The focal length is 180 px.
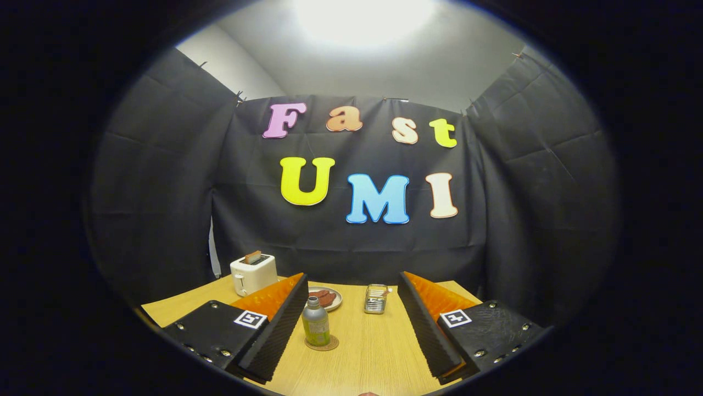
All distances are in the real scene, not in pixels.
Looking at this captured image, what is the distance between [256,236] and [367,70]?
7.267 feet

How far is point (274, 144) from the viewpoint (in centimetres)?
105.0

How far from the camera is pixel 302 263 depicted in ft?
2.939

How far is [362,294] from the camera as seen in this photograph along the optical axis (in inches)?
25.45

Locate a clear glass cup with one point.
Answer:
[376,299]

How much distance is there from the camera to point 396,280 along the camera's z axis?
0.838 metres

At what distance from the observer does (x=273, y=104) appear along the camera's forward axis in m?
1.129

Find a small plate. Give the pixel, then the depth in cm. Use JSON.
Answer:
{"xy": [338, 301], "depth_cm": 56.4}

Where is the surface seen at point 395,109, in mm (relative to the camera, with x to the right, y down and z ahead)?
(274, -761, 1059)

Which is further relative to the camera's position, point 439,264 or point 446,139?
point 446,139

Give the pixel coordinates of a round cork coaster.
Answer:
(322,345)

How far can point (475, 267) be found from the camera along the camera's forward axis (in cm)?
77.7

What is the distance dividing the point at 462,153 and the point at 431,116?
37.2cm

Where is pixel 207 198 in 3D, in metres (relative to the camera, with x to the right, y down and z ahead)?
(-1.029, -0.056, 0.931)

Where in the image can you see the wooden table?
(373, 357)

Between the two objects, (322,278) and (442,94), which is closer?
(322,278)

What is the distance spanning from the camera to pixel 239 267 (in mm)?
520

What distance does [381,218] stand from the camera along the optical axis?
0.919 m

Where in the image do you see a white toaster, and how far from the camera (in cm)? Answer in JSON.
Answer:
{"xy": [252, 273], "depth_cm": 53.1}

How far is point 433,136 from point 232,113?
162.9cm

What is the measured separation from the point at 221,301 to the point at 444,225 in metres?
1.117

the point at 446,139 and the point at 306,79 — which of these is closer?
the point at 446,139
